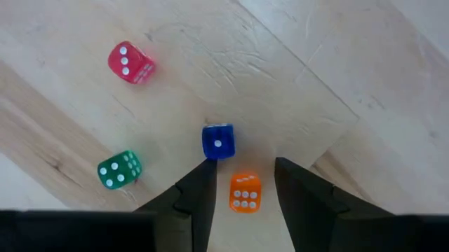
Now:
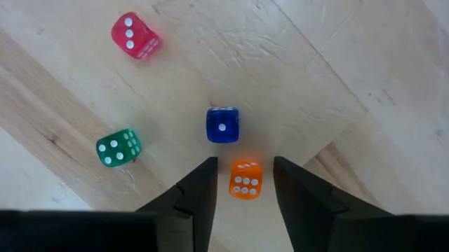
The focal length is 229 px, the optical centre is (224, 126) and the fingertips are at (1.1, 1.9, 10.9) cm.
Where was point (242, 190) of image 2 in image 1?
[242, 203]
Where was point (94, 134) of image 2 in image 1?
[96, 159]
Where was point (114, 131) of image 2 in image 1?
[114, 154]
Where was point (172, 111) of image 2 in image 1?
[170, 132]
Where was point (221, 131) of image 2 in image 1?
[217, 147]
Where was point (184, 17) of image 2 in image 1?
[175, 42]
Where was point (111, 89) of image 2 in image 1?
[111, 114]
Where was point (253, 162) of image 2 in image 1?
[251, 175]
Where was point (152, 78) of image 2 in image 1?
[149, 101]
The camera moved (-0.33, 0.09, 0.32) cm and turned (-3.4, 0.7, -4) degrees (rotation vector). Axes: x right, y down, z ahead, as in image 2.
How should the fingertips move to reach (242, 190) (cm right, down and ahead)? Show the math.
Match in image 1: (242, 203)
Lens distortion: small
Without the rotation = (242, 203) rotated by (3.4, -0.7, 4) degrees = (234, 189)
Shift in x = 234 - 242 = -8 px, too small to triangulate
Depth by eye ≈ 9.9 cm
Right of the camera = (x - centre x) × depth / focal length = (242 - 224) × 9.9 / 229 = 0.8 cm
Down from the camera = (y - centre y) × depth / focal length = (190 - 126) × 9.9 / 229 = 2.8 cm
From the fingertips = (right, down, depth) - fingertips = (0.8, 2.8, 9.9) - (1.1, 1.9, 10.9) = (-0.3, 0.9, -1.0) cm
If I closed now, would that point be between the fingertips? yes
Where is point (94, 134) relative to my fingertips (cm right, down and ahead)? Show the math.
Match in image 1: (96, 159)
Lens distortion: small
Without the rotation = (96, 159) rotated by (3.4, -0.7, 4) degrees = (92, 136)
Shift in x = 92 - 94 = -2 px, too small to triangulate
Depth by eye ≈ 11.1 cm
Right of the camera = (x - centre x) × depth / focal length = (94 - 224) × 11.1 / 229 = -6.3 cm
Down from the camera = (y - centre y) × depth / focal length = (134 - 126) × 11.1 / 229 = 0.4 cm
From the fingertips = (right, down, depth) - fingertips = (-6.3, 0.4, 11.1) - (1.1, 1.9, 10.9) = (-7.4, -1.5, 0.2) cm
If I closed now, would that point be between the fingertips? no
